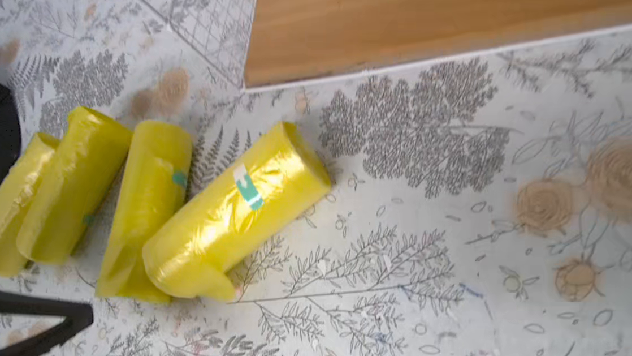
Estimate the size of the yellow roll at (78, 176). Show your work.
Physical size ≈ 13.9 cm
Opposite edges: (40, 262), (106, 116)
Apparent size = √((106 − 40)² + (262 − 116)²) = 160 px
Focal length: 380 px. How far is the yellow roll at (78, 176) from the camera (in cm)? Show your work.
Distance = focal length × physical size / apparent size = 380 × 13.9 / 160 = 33.0 cm
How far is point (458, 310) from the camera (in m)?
0.214
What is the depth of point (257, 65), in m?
0.304
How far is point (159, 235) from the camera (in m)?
0.262
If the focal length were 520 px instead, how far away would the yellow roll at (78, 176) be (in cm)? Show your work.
Distance = focal length × physical size / apparent size = 520 × 13.9 / 160 = 45.2 cm
